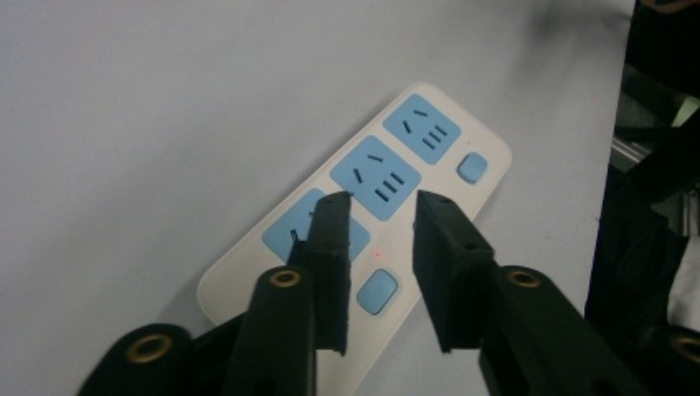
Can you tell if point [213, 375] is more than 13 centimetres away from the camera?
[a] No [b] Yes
a
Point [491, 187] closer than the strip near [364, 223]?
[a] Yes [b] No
b
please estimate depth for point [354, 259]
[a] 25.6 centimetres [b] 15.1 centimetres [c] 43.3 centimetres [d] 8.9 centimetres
b
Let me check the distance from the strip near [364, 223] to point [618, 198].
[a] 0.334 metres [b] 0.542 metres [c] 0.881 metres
a
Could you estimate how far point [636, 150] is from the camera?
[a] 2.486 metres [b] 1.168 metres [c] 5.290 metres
b
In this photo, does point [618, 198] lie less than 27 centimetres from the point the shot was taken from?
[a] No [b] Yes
a
